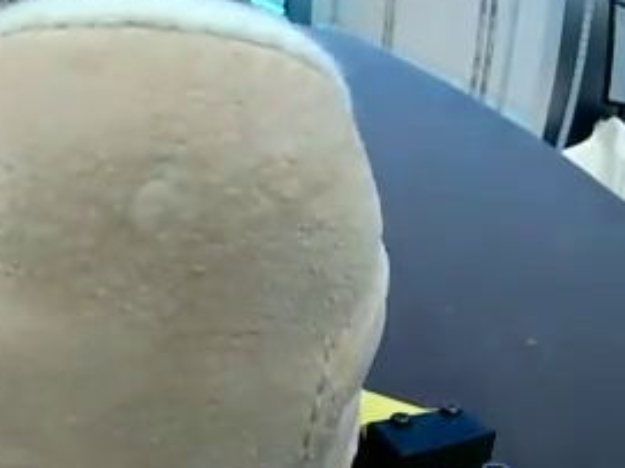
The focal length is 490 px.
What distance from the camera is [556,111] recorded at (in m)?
1.757

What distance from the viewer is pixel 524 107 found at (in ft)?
10.376

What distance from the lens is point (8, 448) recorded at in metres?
0.045

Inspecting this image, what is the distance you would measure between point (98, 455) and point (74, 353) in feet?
0.042

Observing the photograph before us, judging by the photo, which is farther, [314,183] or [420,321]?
[420,321]

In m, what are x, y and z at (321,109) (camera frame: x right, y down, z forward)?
(0.001, -0.014, 0.055)

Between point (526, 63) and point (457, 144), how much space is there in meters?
3.235

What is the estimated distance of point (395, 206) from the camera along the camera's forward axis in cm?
29.0

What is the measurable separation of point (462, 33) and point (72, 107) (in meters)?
4.361

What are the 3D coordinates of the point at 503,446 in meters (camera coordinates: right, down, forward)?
(0.071, 0.071, 0.149)

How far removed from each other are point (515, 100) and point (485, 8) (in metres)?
0.848

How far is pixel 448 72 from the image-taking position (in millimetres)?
4121

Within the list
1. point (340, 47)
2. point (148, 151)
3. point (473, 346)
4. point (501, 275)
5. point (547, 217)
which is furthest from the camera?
point (340, 47)

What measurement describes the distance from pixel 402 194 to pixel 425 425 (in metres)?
0.234

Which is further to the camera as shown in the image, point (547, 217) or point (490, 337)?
point (547, 217)

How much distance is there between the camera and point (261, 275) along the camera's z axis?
5.2cm

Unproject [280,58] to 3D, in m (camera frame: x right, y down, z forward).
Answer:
(-0.003, -0.019, 0.052)

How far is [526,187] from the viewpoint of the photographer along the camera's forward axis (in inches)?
13.96

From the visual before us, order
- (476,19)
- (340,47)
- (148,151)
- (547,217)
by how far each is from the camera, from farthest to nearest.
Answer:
(476,19) > (340,47) > (547,217) > (148,151)

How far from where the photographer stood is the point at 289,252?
5.4 centimetres

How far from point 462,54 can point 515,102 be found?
869mm

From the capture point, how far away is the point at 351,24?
17.620 ft

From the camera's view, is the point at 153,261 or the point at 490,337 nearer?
the point at 153,261
